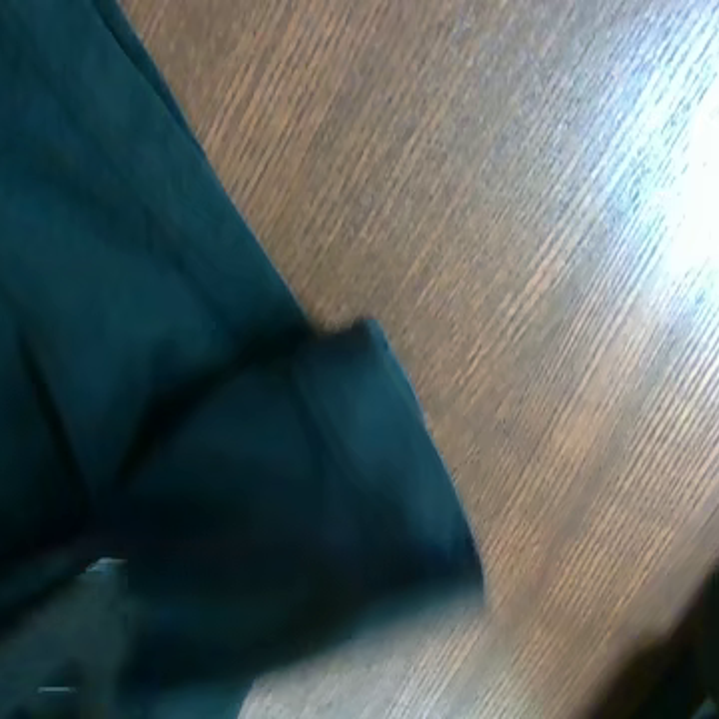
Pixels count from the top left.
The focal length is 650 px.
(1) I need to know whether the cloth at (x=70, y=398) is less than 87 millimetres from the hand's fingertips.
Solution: No.
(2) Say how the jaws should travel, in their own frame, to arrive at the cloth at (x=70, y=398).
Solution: 116 millimetres left; 33 millimetres down; 121 millimetres forward.
